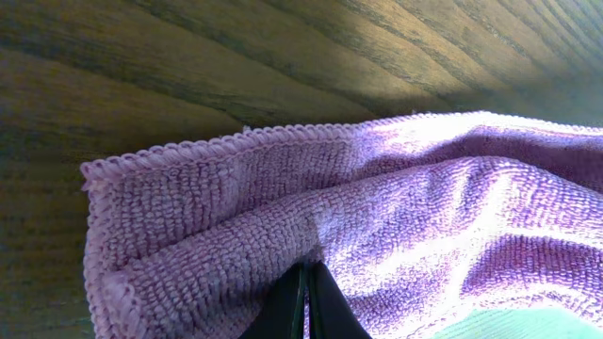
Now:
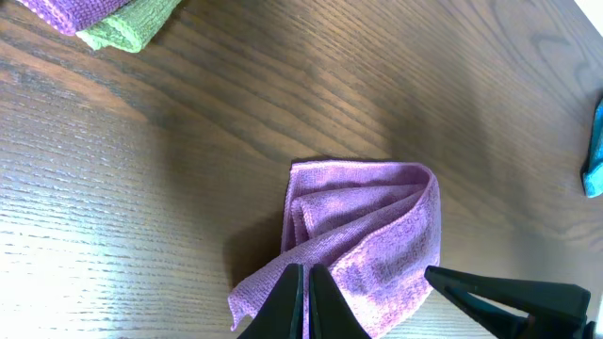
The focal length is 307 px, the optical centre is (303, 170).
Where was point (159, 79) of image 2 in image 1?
out of view
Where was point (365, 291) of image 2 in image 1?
out of view
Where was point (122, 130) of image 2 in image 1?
out of view
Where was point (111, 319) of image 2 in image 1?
out of view
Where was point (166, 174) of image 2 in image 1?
out of view
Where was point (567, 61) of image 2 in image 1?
out of view
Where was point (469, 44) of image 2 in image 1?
out of view
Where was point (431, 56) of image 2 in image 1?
out of view
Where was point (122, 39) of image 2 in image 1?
out of view
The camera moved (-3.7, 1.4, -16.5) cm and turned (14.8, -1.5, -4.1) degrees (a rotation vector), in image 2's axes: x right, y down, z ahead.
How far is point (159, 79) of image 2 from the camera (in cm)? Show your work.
Match in image 1: out of view, so can't triangulate
Depth ≈ 18.1 cm
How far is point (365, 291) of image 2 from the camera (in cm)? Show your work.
Match in image 1: out of view, so can't triangulate
Depth ≈ 21.3 cm
